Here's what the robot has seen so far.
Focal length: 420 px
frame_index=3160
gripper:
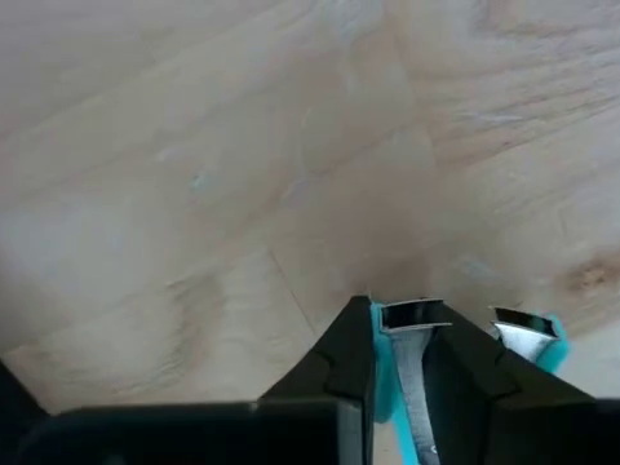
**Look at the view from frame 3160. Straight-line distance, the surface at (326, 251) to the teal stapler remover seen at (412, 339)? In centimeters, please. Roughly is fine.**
3 centimeters

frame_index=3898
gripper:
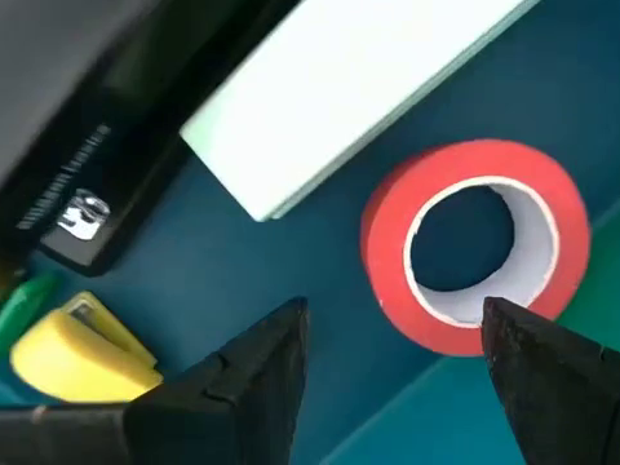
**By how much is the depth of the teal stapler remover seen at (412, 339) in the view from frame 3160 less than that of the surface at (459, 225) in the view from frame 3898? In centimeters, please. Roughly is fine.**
4 centimeters

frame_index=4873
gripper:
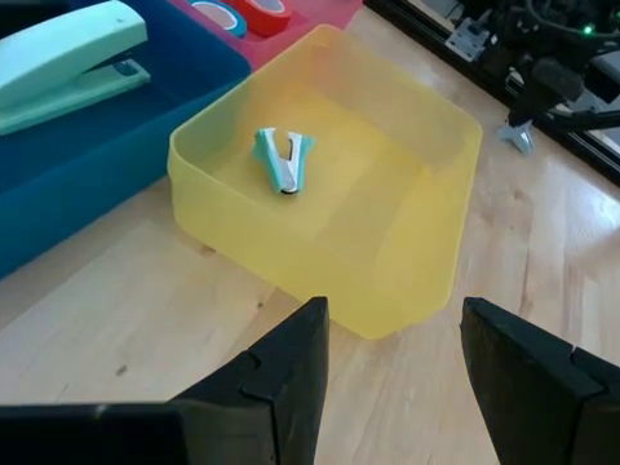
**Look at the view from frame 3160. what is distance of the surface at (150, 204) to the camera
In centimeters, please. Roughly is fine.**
10 centimeters

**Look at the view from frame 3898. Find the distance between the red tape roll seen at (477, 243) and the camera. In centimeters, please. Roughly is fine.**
13 centimeters

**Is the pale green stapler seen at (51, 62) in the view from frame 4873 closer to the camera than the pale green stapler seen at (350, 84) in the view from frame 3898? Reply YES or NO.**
NO

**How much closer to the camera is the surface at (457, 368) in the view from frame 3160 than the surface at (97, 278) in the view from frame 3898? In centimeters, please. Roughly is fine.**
7 centimeters

